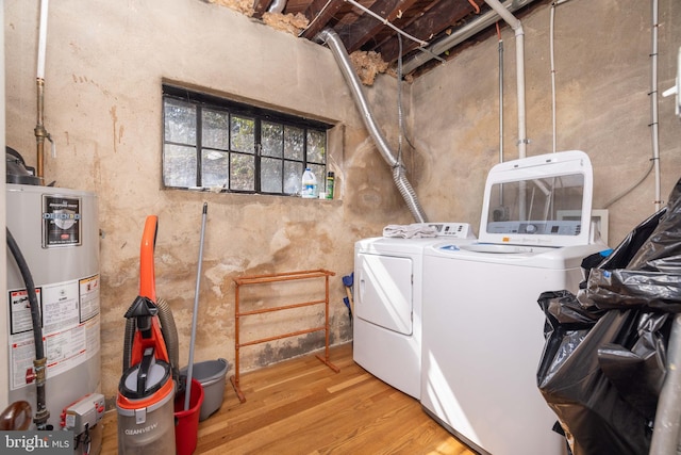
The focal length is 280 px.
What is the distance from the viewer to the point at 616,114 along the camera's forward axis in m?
1.62

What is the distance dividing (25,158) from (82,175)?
0.71ft

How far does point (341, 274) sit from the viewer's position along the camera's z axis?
2.42 meters

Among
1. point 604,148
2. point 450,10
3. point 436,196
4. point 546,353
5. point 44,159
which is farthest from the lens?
point 436,196

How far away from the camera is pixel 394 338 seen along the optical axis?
1771 millimetres

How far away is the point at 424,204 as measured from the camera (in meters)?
2.73

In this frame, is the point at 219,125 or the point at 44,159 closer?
the point at 44,159

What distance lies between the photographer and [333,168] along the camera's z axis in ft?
7.96

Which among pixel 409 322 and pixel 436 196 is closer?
pixel 409 322

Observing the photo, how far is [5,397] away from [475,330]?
1811 millimetres

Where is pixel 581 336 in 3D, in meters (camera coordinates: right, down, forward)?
(0.66, 0.30, 0.77)

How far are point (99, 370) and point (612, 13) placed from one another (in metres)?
3.34

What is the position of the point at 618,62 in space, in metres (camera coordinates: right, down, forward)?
(1.60, -0.95, 1.61)

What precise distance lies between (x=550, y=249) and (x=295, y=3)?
2276 mm

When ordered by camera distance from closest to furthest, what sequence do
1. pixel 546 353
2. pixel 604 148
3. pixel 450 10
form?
pixel 546 353, pixel 604 148, pixel 450 10

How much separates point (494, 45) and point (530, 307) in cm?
208

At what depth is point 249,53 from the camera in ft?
6.45

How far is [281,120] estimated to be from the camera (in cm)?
229

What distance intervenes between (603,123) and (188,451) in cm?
281

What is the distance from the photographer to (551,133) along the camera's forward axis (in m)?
1.89

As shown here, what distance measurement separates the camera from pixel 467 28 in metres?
2.09

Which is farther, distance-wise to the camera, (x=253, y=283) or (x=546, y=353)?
(x=253, y=283)

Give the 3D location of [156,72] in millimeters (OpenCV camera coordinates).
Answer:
(-1099, -924, 1676)
